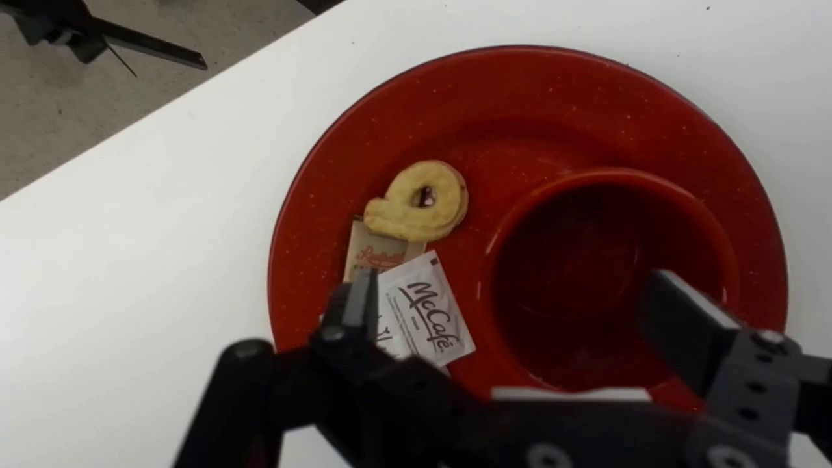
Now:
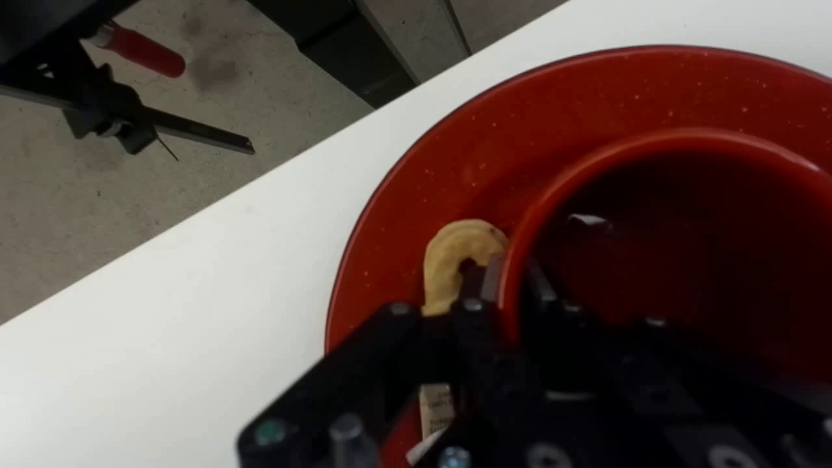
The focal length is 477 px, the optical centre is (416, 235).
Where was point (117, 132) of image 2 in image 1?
[68, 41]
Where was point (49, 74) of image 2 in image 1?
out of view
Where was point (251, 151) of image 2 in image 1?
[204, 66]
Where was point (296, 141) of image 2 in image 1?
hidden
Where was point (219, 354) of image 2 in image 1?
[171, 240]
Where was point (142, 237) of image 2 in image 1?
hidden
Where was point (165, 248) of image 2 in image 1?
[118, 148]
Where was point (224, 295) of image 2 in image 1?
[173, 189]
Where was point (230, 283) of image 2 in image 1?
[177, 179]
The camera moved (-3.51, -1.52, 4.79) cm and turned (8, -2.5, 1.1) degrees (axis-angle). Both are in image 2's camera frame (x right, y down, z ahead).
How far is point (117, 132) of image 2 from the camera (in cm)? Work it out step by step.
In image 1: (68, 41)
Lens distortion: small
Without the rotation = (68, 41) rotated by (-8, 2.5, -1.1) degrees = (110, 125)
Parallax in x = 110 - 117 = -7 px, too small to triangulate
Depth ≈ 30.0 cm
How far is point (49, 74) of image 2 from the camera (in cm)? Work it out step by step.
In image 1: out of view, so can't triangulate
Depth ≈ 26.4 cm
